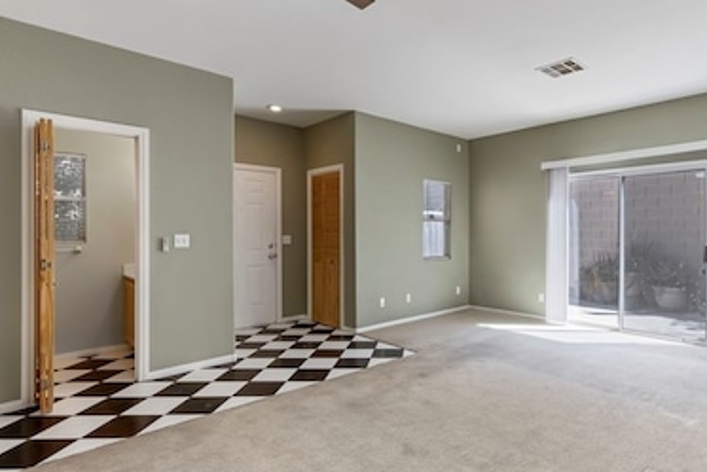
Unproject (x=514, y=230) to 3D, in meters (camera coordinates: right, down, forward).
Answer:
(2.46, -0.08, 6.04)

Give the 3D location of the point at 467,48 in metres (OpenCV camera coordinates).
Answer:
(0.97, -1.53, 3.38)

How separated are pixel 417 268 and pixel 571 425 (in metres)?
3.57

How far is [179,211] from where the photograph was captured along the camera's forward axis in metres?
4.10

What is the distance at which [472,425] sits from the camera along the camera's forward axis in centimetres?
266

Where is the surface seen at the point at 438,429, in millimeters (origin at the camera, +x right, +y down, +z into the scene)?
(574, 1228, 2649)

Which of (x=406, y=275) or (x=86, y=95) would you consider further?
(x=406, y=275)

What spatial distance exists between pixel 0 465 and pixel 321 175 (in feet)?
13.7

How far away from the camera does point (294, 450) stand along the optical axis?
2.55 metres

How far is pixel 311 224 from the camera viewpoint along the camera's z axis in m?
6.23

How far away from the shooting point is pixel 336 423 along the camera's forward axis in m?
2.85

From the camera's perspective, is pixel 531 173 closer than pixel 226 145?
No

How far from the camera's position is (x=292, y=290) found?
6.24m

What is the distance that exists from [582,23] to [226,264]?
3.66 m

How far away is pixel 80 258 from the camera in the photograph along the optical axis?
487cm

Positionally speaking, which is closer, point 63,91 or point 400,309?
point 63,91

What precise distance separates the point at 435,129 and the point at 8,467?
5.44 m

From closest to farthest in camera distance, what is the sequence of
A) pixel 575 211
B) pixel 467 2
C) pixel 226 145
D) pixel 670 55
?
pixel 467 2, pixel 670 55, pixel 226 145, pixel 575 211

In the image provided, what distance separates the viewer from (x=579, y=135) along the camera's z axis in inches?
205

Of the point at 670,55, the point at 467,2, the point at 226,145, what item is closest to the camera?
the point at 467,2

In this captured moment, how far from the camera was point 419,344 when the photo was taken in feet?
15.3

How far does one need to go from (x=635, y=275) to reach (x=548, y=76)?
2.69m

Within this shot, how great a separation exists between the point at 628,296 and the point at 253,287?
479 cm
